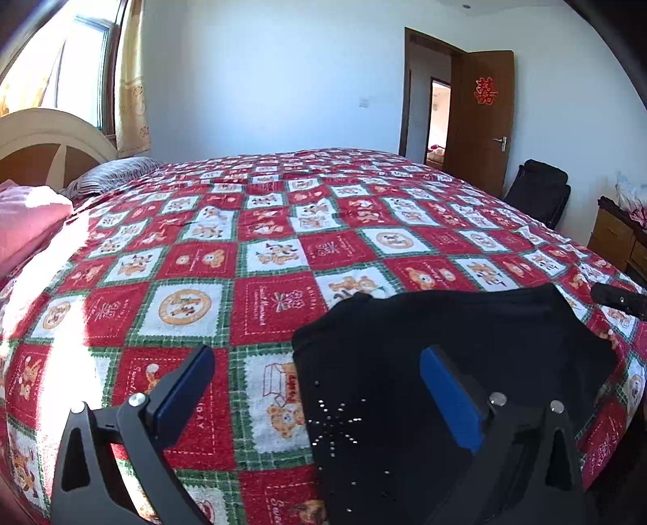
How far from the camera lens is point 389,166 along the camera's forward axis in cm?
91.4

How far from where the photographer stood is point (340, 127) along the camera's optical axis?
204.5 cm

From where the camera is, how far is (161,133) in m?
1.669

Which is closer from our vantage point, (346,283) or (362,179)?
(346,283)

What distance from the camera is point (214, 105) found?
5.506ft

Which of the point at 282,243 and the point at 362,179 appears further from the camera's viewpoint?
the point at 362,179

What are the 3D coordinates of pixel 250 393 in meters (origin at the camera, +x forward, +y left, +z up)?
(0.147, 0.044, -0.078)

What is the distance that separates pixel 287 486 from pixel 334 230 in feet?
1.086

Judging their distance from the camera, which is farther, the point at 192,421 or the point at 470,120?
the point at 470,120

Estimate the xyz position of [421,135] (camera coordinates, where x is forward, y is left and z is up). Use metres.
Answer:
(3.643, -1.893, 2.510)

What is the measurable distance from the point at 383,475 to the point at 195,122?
2463 mm

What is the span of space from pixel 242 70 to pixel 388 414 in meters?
2.465

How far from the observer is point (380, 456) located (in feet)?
0.343

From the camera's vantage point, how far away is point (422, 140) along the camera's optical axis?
369.1cm

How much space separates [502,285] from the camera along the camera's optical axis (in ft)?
0.825

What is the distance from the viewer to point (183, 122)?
168.3cm

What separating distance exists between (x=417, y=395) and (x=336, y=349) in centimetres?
6.2
